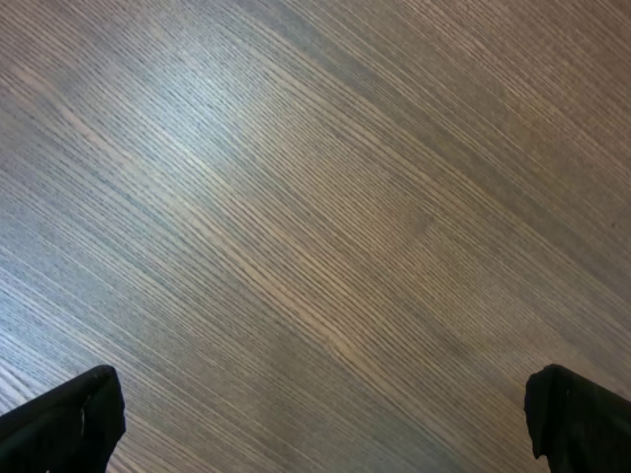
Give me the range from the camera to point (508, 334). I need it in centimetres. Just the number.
25.5
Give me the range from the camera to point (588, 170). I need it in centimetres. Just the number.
25.5
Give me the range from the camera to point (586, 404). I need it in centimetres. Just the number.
7.5
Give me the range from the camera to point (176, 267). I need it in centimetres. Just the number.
24.3
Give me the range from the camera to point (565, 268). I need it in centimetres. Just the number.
25.6
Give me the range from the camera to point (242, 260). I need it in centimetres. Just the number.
24.5
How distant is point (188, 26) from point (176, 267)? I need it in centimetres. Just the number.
13.5
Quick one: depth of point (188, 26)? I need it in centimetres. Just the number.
24.1
